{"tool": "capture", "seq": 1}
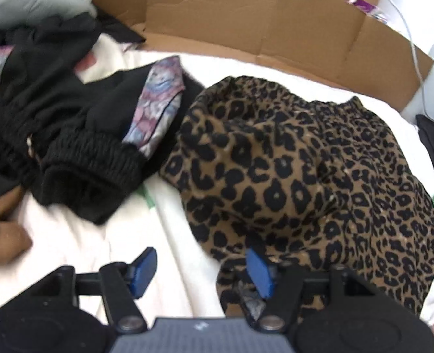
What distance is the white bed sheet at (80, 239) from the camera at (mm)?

208 millimetres

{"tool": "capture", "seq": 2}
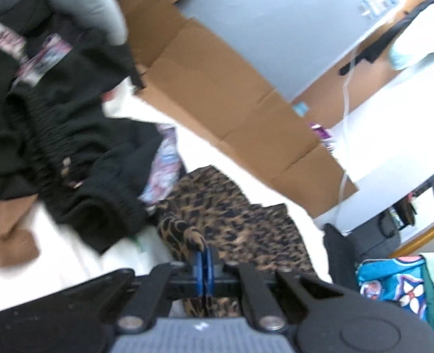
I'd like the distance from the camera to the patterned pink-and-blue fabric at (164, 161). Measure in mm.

366 millimetres

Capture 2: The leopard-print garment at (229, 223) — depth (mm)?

445 millimetres

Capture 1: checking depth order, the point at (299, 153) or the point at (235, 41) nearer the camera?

the point at (299, 153)

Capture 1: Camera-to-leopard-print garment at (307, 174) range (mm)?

220 millimetres

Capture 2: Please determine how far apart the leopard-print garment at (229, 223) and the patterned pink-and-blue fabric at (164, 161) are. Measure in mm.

173 millimetres

